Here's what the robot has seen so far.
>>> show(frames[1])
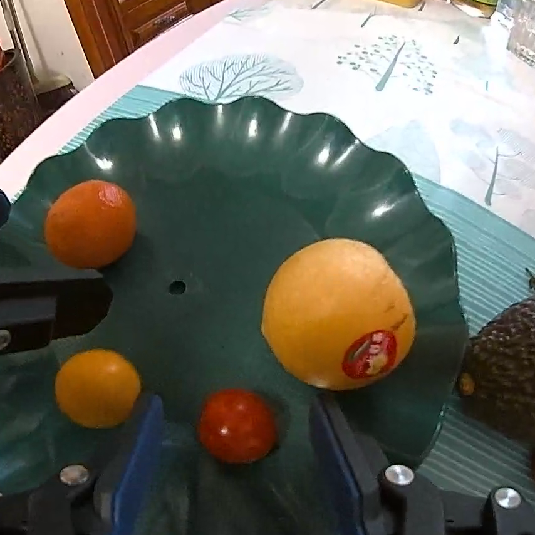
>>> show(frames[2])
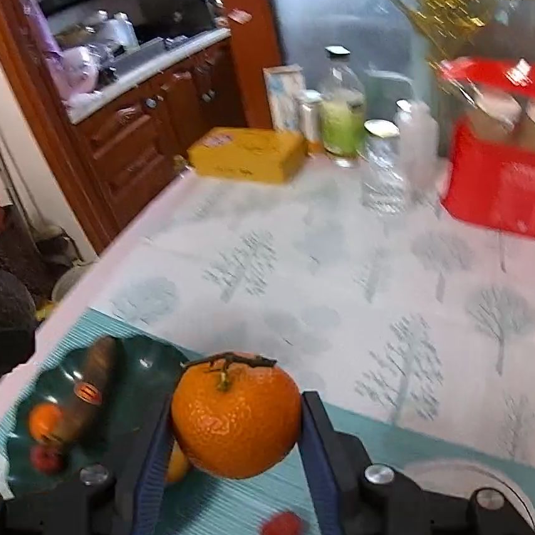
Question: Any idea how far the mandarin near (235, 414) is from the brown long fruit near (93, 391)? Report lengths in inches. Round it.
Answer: They're about 12 inches apart.

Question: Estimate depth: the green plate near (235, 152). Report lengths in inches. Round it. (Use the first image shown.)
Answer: Looks like 8 inches.

